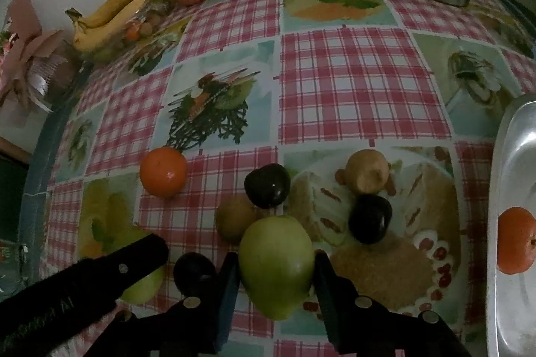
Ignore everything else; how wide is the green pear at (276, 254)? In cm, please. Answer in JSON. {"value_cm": 3.7}
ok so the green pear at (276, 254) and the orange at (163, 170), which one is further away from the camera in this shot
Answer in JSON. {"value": "orange"}
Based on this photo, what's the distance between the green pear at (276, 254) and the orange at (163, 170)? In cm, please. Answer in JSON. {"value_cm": 9.8}
